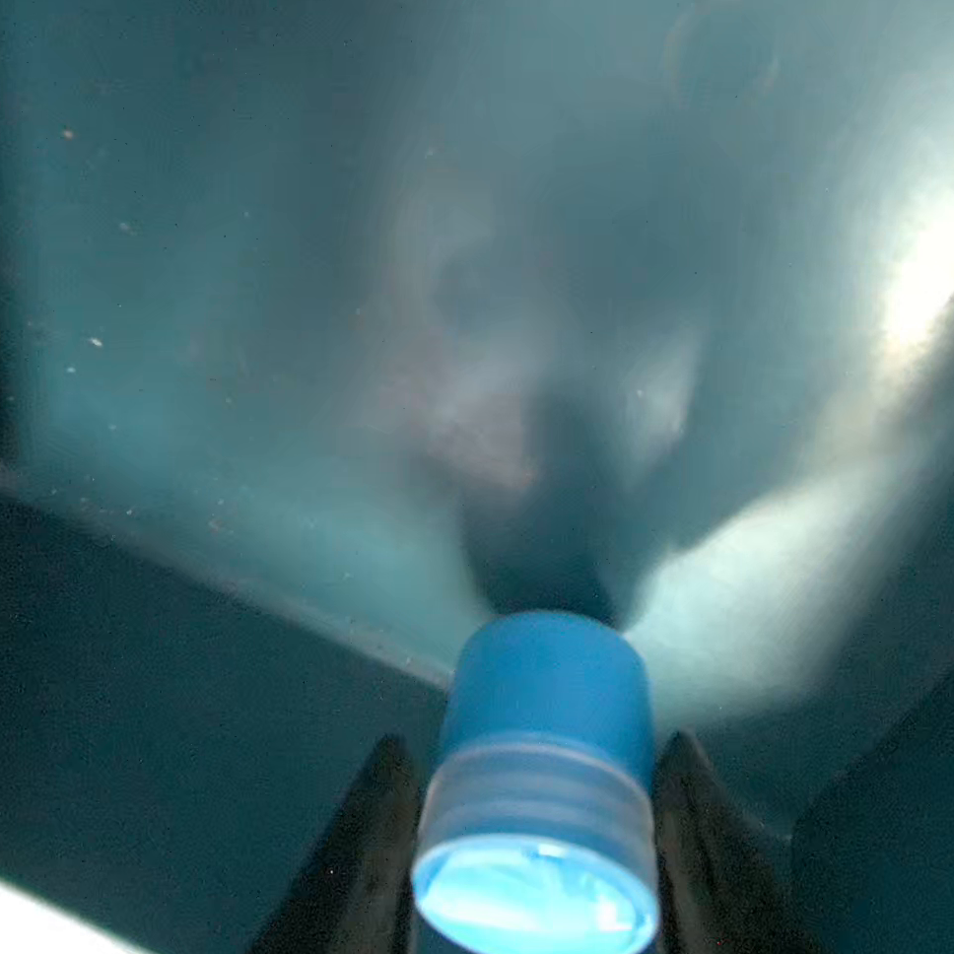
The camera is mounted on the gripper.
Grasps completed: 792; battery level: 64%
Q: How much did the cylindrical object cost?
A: Can't tell from the photo
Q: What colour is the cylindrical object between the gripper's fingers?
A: Blue, with a clear band
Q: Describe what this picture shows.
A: A gripper with dark fingers is around a small blue cylindrical object with a clear band, in front of a shiny, dark teal surface.
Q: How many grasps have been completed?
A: 792 grasps
